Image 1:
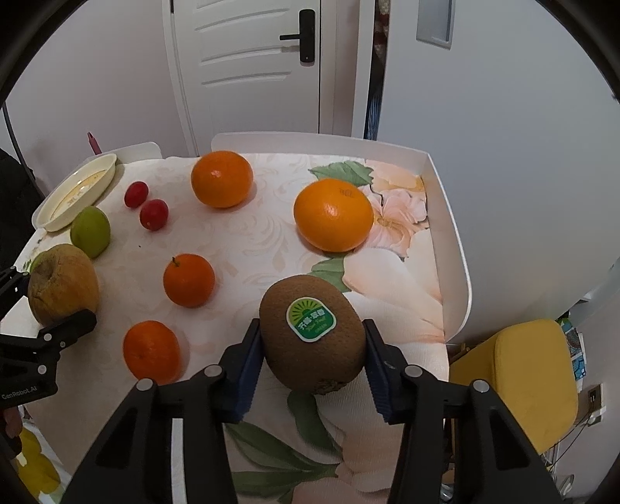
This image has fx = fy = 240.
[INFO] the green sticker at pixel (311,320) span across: 0.7 in
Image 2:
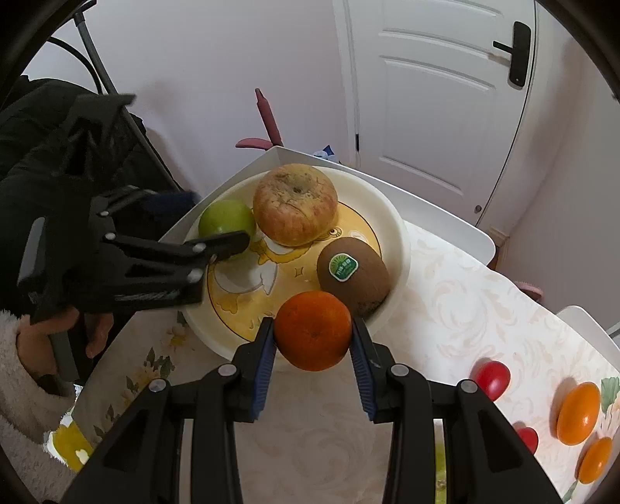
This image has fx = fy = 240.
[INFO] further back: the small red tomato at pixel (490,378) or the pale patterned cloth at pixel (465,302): the pale patterned cloth
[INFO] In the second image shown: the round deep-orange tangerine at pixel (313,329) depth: 4.0 in
